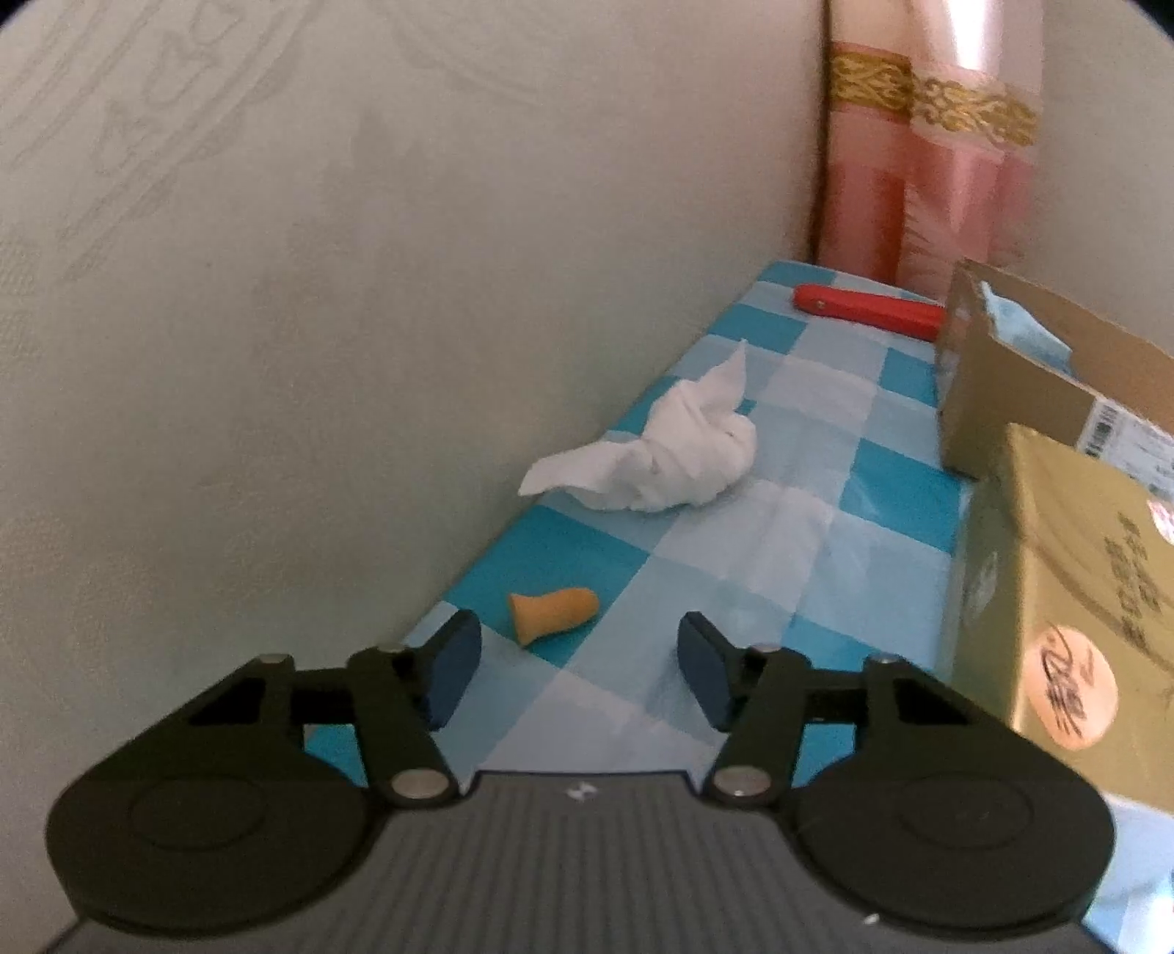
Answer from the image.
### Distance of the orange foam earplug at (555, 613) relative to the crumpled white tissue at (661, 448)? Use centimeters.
Around 7.1 centimeters.

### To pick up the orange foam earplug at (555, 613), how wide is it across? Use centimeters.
Around 1.4 centimeters.

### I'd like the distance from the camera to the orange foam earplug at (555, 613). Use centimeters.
Around 16.8 centimeters.

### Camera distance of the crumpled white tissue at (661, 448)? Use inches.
Around 7.7 inches.

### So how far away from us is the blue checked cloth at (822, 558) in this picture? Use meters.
Around 0.187 meters.

